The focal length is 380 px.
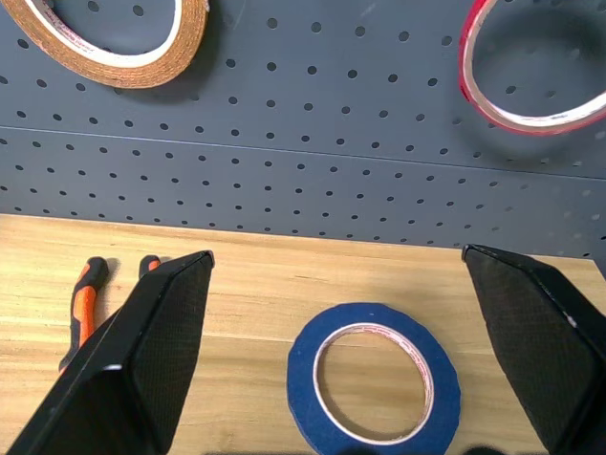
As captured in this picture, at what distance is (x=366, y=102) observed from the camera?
0.775 ft

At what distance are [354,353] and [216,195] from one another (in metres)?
0.159

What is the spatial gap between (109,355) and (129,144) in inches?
9.48

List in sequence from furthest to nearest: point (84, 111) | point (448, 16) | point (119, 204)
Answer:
1. point (119, 204)
2. point (84, 111)
3. point (448, 16)

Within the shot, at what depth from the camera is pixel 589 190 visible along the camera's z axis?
282 mm

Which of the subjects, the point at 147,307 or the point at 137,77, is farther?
the point at 137,77

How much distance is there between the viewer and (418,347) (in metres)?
0.261

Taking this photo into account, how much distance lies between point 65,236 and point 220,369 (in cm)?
17.6

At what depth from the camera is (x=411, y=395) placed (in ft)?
0.798

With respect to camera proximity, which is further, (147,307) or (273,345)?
(273,345)

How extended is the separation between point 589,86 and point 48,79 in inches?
12.92

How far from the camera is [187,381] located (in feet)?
0.269

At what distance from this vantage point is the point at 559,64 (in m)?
0.213

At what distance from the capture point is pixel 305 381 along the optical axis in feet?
0.790

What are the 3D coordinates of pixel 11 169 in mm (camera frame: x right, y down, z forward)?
(-230, -46, 293)

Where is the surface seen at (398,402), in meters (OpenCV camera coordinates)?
(0.061, 0.112, 0.239)

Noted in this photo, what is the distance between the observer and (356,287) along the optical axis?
29.7 cm
